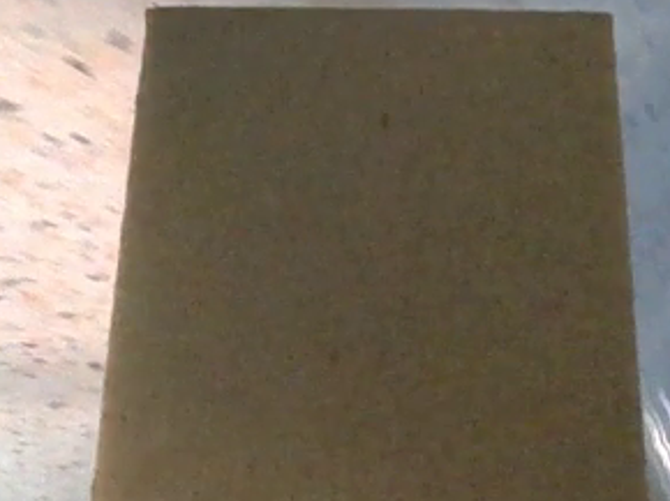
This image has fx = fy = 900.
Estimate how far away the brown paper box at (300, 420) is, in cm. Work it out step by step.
Actual size ≈ 4.2 cm
Endpoints: (102, 419), (638, 422)
Apparent size = √((638 - 102)² + (422 - 419)²) = 536 px
Depth = focal length · actual size / apparent size = 900 · 4.2 / 536 = 7.1 cm
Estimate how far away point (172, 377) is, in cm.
7.1
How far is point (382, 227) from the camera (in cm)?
7.4
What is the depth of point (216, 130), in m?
0.08
